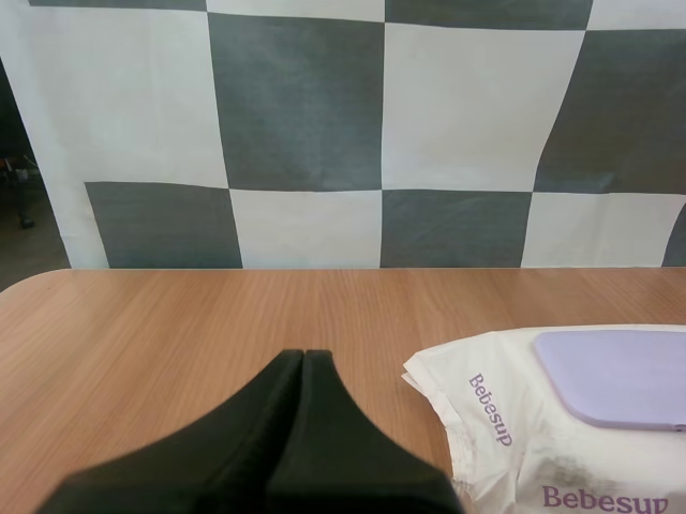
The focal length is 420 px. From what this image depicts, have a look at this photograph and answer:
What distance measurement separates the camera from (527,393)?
0.681 feet

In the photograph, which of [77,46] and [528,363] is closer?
[528,363]

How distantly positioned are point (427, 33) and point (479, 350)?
0.256 metres

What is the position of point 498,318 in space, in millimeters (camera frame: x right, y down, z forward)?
(132, 56, 370)

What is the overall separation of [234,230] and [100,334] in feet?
0.510

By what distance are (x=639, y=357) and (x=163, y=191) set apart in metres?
0.409

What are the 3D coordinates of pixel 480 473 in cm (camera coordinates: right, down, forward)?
(6.4, 10.7, 20.2)

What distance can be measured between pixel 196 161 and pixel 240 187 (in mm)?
48

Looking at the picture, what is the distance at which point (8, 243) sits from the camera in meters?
1.973

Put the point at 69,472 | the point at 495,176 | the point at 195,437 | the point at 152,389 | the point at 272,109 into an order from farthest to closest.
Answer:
the point at 495,176, the point at 272,109, the point at 152,389, the point at 69,472, the point at 195,437

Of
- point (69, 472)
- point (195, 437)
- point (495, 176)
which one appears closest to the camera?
point (195, 437)

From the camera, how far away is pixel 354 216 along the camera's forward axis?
42.7 cm

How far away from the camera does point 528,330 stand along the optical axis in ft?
0.798

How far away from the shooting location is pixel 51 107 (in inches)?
14.83

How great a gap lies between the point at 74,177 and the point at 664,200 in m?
0.588

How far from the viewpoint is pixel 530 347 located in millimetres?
229

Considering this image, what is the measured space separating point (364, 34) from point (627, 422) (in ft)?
1.069

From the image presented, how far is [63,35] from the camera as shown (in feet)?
1.142

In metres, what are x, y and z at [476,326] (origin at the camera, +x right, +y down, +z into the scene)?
(0.109, 0.061, 0.360)

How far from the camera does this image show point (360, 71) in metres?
0.363

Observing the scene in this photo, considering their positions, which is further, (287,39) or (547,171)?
(547,171)

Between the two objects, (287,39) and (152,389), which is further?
(287,39)

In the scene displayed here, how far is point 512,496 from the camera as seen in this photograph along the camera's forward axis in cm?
18.0
